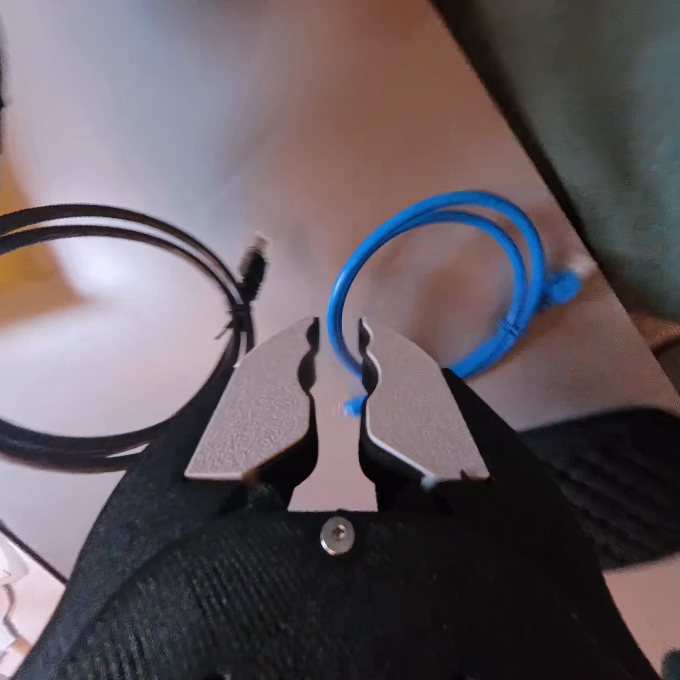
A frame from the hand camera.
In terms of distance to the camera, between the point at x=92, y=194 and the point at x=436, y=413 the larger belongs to the point at x=92, y=194.
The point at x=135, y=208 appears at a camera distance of 19.8 centimeters.
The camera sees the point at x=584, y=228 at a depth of 18.4 centimeters.
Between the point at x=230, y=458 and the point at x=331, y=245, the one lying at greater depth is the point at x=331, y=245.
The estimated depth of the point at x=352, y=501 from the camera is 24.3 centimeters.
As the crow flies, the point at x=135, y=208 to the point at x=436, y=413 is 23.4 centimeters.
